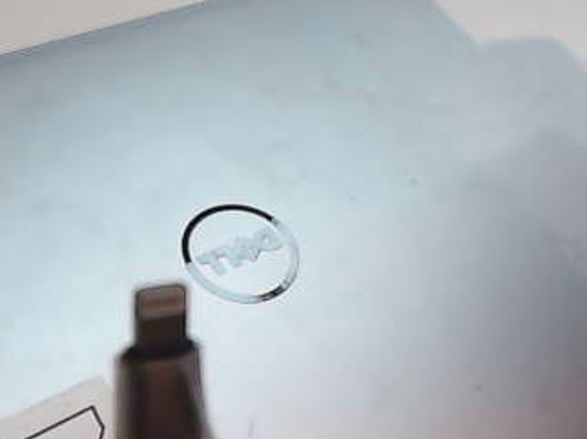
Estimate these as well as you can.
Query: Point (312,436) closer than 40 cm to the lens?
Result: yes
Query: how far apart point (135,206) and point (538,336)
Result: ~146 mm
